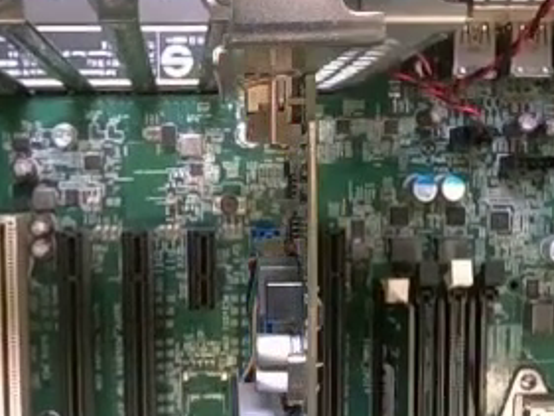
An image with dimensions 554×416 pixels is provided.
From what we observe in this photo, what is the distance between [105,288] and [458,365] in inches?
4.65

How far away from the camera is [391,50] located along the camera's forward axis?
171 mm

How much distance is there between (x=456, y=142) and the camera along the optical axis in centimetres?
25.4

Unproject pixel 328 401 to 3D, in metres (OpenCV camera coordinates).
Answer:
(0.016, 0.063, 0.252)

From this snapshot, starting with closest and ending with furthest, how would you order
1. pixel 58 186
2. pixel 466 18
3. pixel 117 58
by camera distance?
pixel 466 18 < pixel 117 58 < pixel 58 186

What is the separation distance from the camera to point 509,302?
26.2 cm

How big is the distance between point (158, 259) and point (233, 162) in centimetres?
3.9

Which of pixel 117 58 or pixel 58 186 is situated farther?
pixel 58 186

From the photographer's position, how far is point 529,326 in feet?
0.848

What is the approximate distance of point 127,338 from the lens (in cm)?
24.4

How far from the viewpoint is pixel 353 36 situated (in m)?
0.136

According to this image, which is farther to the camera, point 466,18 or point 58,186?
point 58,186

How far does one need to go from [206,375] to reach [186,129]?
8.0 centimetres

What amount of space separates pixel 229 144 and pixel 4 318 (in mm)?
89

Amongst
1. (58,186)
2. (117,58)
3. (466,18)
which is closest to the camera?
(466,18)

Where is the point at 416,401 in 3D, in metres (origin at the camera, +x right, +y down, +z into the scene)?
(0.045, 0.063, 0.255)

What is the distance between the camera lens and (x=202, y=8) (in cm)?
14.2

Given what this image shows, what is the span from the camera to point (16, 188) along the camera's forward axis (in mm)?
241

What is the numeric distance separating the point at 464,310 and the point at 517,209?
3.7cm

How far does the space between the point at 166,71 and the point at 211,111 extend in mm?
39

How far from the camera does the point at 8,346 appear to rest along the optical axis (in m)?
0.230

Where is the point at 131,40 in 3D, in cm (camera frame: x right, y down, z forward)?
(-3.1, -3.5, 16.1)
